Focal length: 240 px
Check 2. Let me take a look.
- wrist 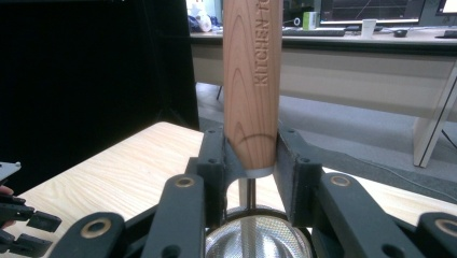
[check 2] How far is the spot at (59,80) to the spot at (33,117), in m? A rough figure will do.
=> In the real scene, the spot at (59,80) and the spot at (33,117) are separated by 0.2 meters, point to point.
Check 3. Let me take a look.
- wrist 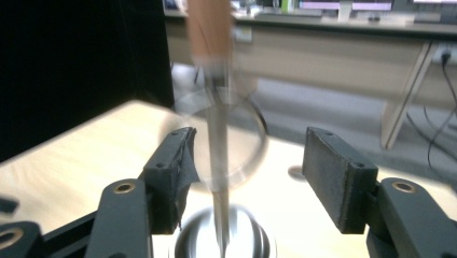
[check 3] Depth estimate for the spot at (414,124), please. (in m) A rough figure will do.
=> In camera coordinates, the spot at (414,124) has a depth of 1.7 meters.
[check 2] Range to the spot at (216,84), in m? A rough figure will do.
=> Measured from the camera, the spot at (216,84) is 1.9 meters away.
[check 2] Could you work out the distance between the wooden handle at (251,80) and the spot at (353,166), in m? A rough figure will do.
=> The distance separating the wooden handle at (251,80) and the spot at (353,166) is roughly 1.6 meters.
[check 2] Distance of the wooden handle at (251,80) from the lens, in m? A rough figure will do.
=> Looking through the camera, the wooden handle at (251,80) is about 0.1 meters away.
